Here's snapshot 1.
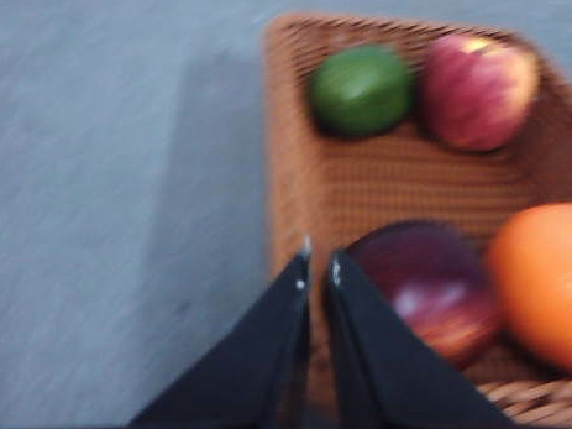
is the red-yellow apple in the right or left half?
Right

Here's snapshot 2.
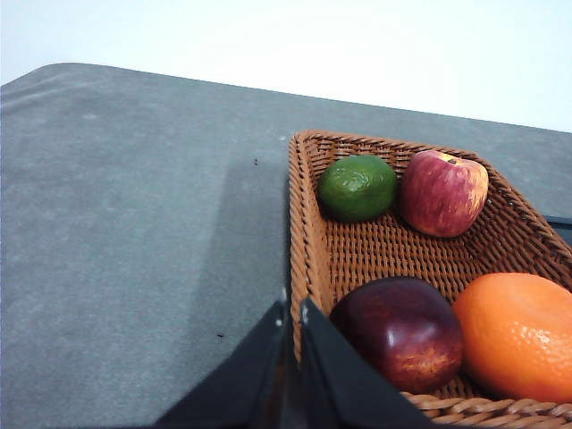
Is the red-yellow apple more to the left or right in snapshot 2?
Right

